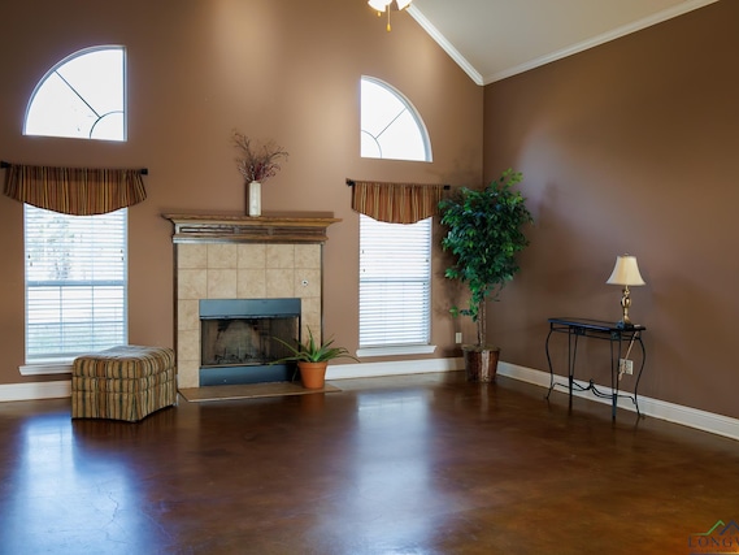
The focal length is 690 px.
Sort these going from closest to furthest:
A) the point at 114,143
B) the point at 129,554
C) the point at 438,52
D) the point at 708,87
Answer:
the point at 129,554 → the point at 708,87 → the point at 114,143 → the point at 438,52

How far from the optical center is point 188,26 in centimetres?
630

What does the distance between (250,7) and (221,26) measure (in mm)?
354

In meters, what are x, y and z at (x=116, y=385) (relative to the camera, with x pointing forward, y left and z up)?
(5.18, 1.92, -0.82)

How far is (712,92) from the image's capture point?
16.8 feet

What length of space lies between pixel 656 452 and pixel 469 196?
3.13 m

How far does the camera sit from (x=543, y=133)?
267 inches

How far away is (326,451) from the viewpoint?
14.8 feet

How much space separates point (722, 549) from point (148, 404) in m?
3.97

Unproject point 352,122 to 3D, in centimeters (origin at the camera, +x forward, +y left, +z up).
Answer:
(699, 17, 157)

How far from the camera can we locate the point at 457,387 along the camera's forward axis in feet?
21.8

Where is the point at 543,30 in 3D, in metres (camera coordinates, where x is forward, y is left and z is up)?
(6.36, -1.60, 2.28)

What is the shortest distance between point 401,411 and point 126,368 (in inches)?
86.6

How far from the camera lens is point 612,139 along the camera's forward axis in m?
5.99

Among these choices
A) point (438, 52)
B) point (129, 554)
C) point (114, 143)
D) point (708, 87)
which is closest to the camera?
point (129, 554)

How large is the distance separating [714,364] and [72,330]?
5.27 metres

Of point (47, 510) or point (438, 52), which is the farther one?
point (438, 52)

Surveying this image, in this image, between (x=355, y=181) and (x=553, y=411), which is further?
(x=355, y=181)

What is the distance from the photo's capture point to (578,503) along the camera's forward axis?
3.65m

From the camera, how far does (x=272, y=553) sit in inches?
117

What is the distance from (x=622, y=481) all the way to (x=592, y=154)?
10.5 feet

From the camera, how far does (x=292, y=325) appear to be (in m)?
6.90

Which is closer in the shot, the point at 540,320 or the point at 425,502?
the point at 425,502
